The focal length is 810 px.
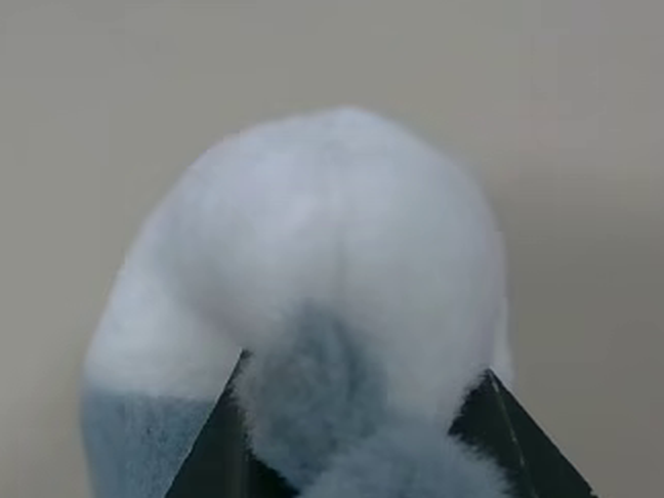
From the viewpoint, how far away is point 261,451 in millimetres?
68

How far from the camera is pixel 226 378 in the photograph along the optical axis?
0.08 metres

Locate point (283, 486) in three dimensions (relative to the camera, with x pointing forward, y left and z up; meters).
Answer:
(0.068, 0.004, -0.020)

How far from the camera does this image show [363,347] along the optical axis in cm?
7.0

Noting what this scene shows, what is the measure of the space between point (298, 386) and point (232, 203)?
21 millimetres

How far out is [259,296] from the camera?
0.07 metres

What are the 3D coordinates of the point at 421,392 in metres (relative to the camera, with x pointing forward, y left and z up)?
(0.071, -0.008, -0.012)

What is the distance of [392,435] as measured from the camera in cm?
6.6

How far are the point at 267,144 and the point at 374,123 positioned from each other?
0.038 ft

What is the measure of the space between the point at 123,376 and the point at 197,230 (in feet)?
0.08

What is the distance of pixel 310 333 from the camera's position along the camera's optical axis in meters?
0.07

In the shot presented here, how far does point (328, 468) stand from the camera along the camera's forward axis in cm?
6.6

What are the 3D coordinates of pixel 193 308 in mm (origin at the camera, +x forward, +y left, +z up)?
(86, 15, -6)

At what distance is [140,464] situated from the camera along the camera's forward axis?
9.8cm

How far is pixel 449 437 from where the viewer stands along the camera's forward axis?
0.07 metres
